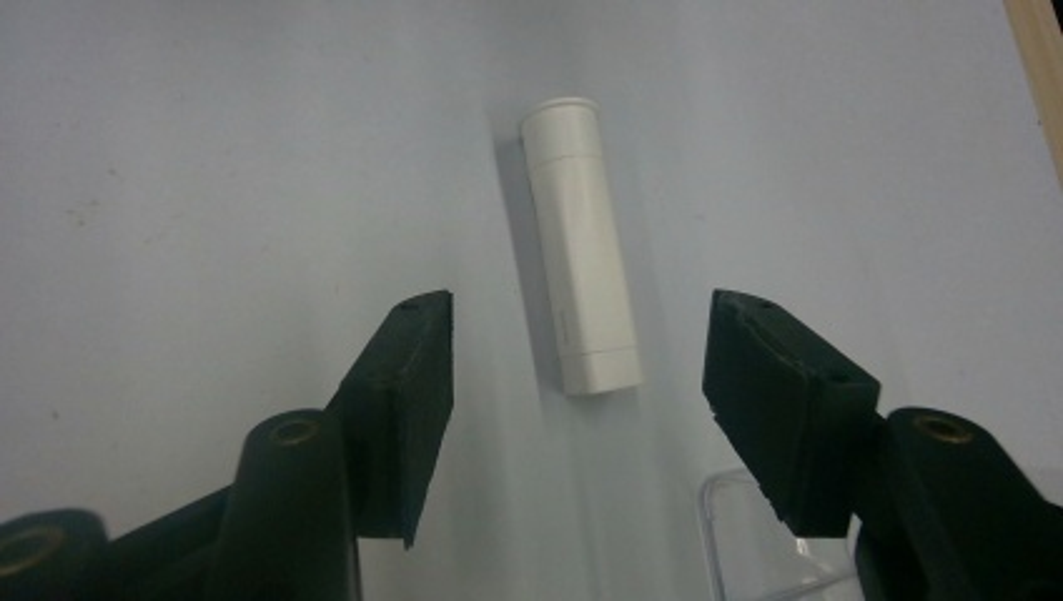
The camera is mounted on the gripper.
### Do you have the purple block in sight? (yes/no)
no

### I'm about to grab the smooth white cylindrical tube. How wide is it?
roughly 2.2 cm

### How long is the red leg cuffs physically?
not in this picture

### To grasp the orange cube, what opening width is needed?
can't see any orange cube

